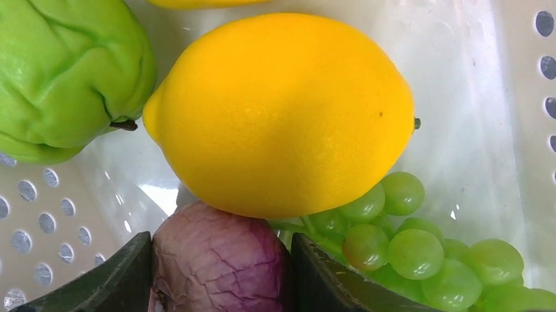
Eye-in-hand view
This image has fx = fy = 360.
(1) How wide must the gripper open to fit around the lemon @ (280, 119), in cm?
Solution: Approximately 7 cm.
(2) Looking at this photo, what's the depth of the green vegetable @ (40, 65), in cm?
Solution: Maybe 10 cm.
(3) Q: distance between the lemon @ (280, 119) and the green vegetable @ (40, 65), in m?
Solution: About 0.07 m.
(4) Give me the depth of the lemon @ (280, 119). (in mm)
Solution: 101 mm, roughly.
